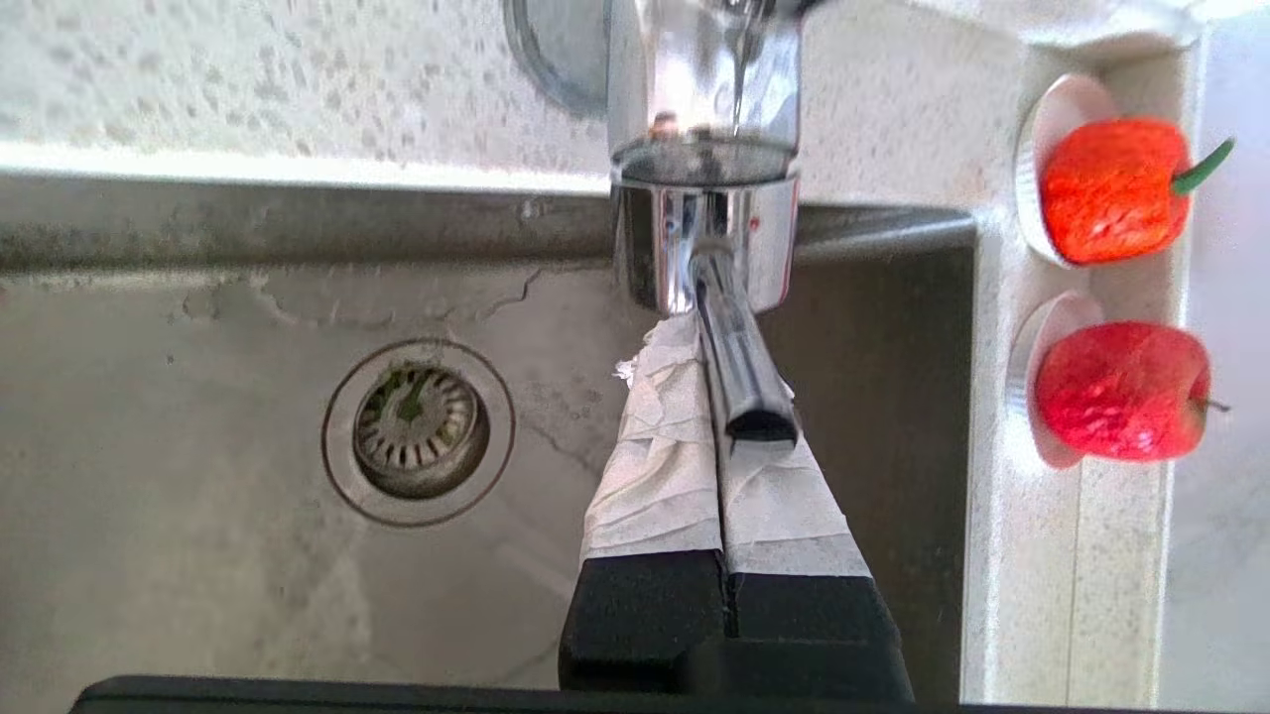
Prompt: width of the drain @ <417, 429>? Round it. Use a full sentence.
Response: The drain @ <417, 429> has a width of 0.12 metres.

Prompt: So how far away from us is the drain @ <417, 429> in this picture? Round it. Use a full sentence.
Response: Looking through the camera, the drain @ <417, 429> is about 0.41 metres away.

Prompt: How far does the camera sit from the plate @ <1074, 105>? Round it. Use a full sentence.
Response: From the lens, the plate @ <1074, 105> is about 0.36 metres away.

